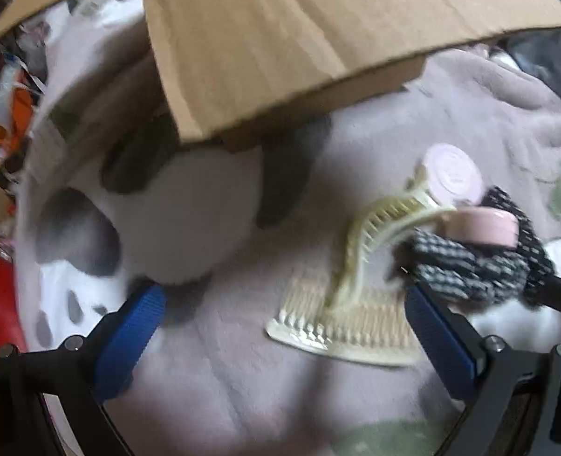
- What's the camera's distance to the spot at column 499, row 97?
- It's 21.5 cm away.
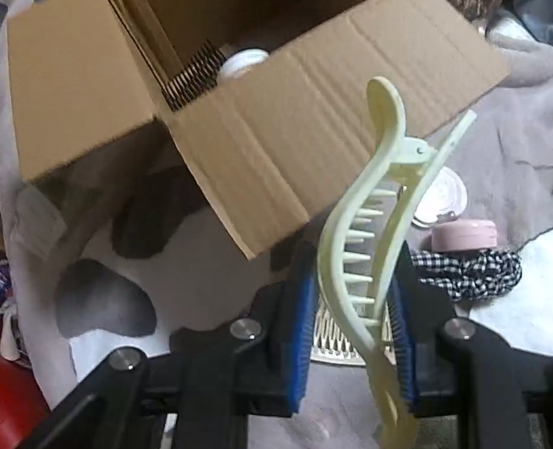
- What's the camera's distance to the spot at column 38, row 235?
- It's 34.7 cm away.
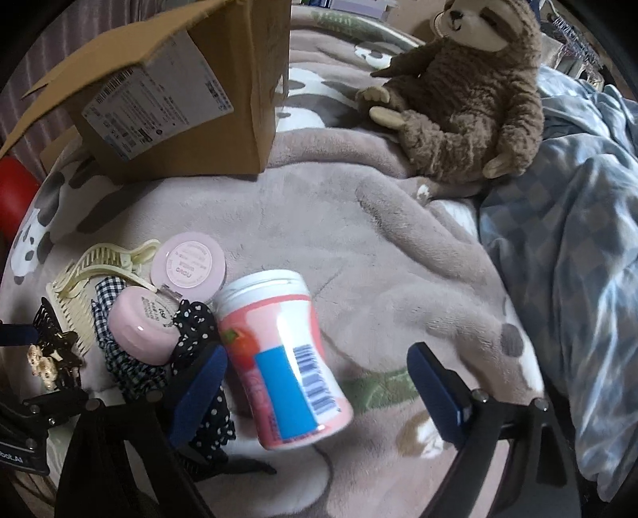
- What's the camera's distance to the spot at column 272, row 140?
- It's 19.3 cm away.
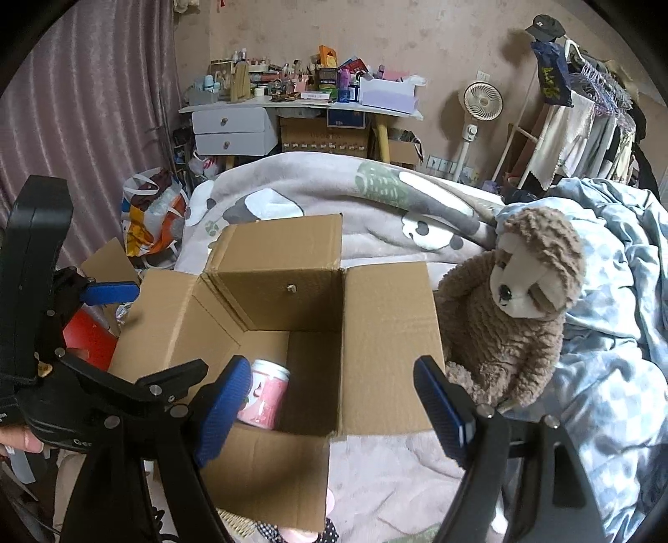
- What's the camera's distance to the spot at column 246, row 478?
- It's 15.8 cm away.
